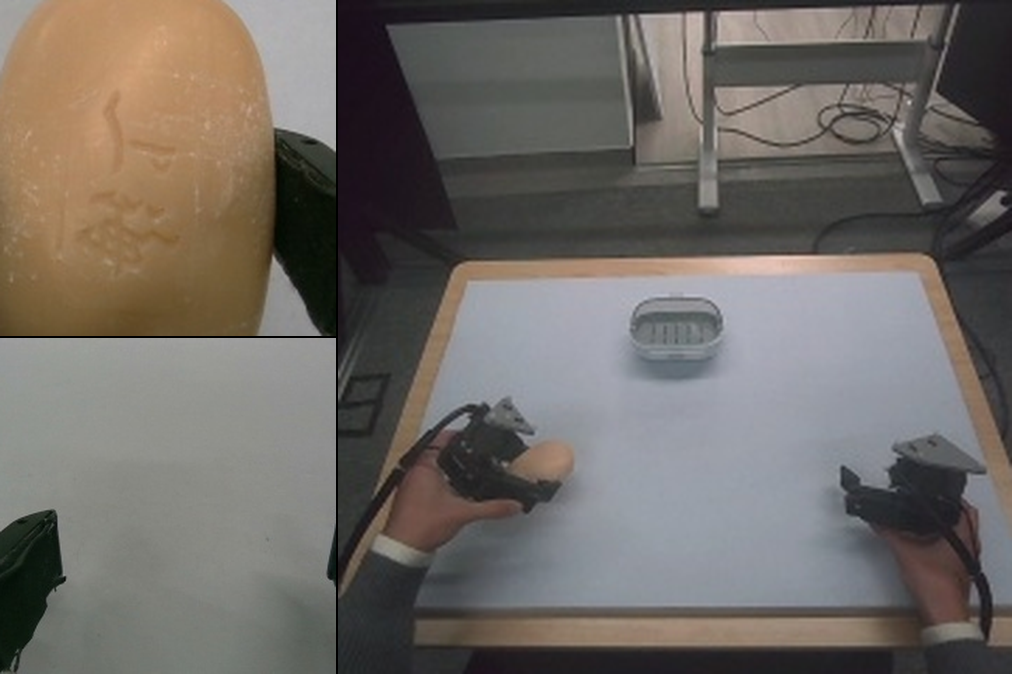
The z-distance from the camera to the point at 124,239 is 0.074 meters.
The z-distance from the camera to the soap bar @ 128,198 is 0.075 meters.
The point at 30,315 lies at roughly 0.074 meters from the camera.
